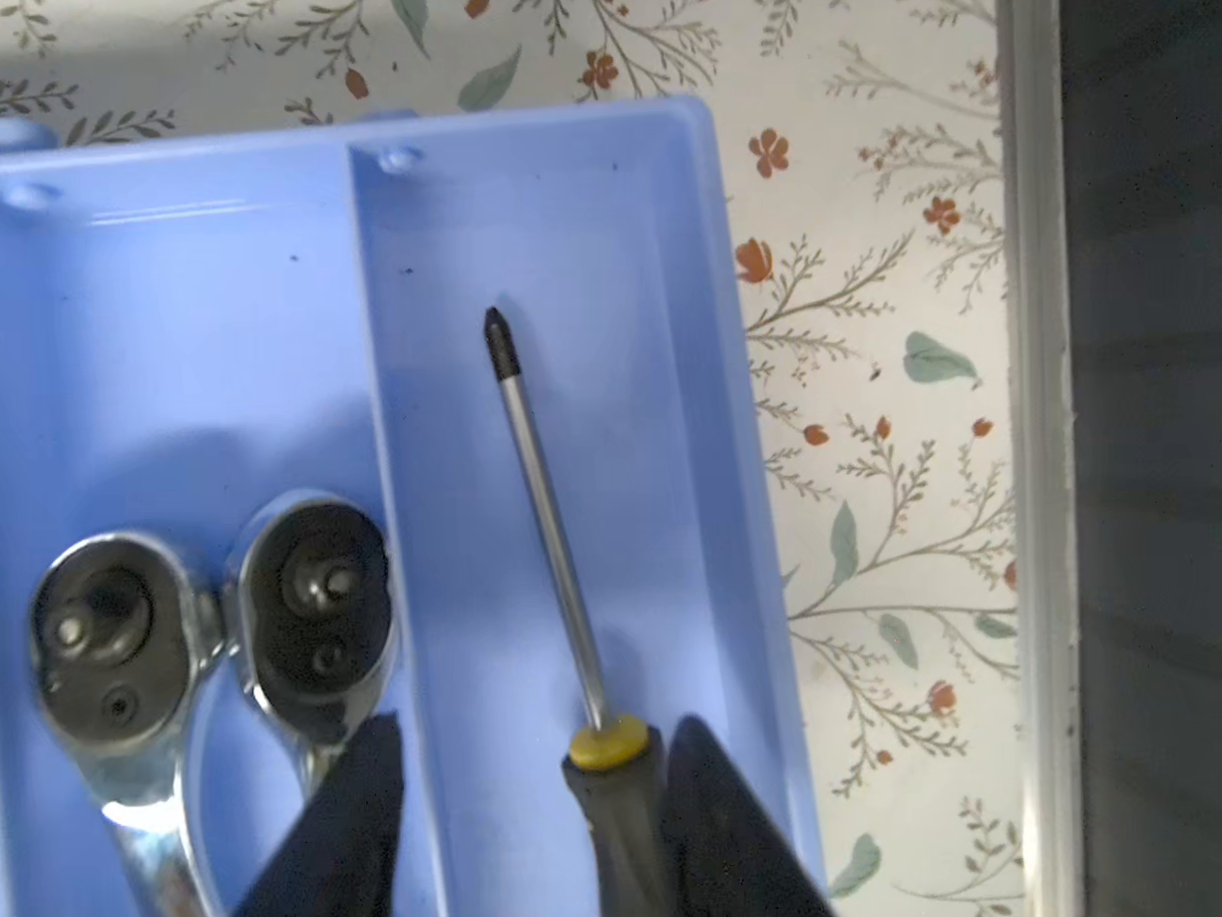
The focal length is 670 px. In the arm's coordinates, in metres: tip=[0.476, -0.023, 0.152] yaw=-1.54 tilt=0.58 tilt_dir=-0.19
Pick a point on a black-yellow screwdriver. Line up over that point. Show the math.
Black-yellow screwdriver: at (614, 763)
Going straight down, the gripper lands at: (507, 685)
Gap right in the picture ≈ 0.018 m
Gap up in the picture ≈ -0.011 m
Picture right, in the arm's axes = (cos(yaw), sin(yaw)) = (cos(-1.54), sin(-1.54)) = (0.031, -1.000)
Picture up, in the arm's axes = (-sin(yaw), cos(yaw)) = (1.000, 0.031)
Move = gap right * picture right + gap up * picture up = 0.018 * (0.031, -1.000) + (-0.011) * (1.000, 0.031) = (-0.010, -0.018) m
New position = tip + move = (0.476, -0.023) + (-0.010, -0.018) = (0.466, -0.041) m
Length of the move = sqrt((-0.010)^2 + (-0.018)^2) = 0.021 m
Lined up before the move (within 0.02 m)? 0.021 >= 0.02, so no
